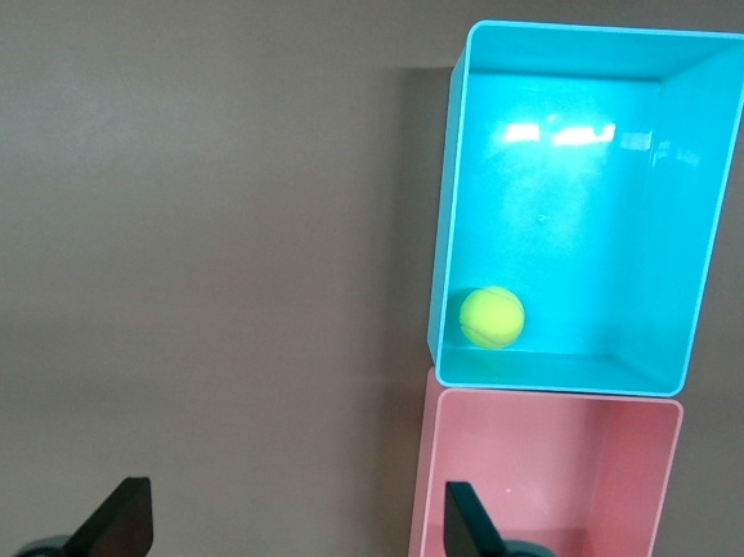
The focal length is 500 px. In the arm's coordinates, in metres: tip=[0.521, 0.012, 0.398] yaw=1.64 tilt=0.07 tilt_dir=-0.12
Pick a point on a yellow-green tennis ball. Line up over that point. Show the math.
Yellow-green tennis ball: at (491, 315)
Going straight down, the gripper lands at: (326, 299)
Gap right in the picture ≈ 0.167 m
Gap up in the picture ≈ -0.010 m
Picture right, in the arm's axes = (cos(yaw), sin(yaw)) = (cos(1.64), sin(1.64)) = (-0.069, 0.998)
Picture up, in the arm's axes = (-sin(yaw), cos(yaw)) = (-0.998, -0.069)
Move = gap right · picture right + gap up · picture up = 0.167 · (-0.069, 0.998) + (-0.010) · (-0.998, -0.069) = (-0.002, 0.167) m
New position = tip + move = (0.521, 0.012) + (-0.002, 0.167) = (0.519, 0.179) m
Distance to move = √((-0.002)² + 0.167²) = 0.167 m
Lined up before moving (within 0.02 m)? 0.167 ≥ 0.02, so no
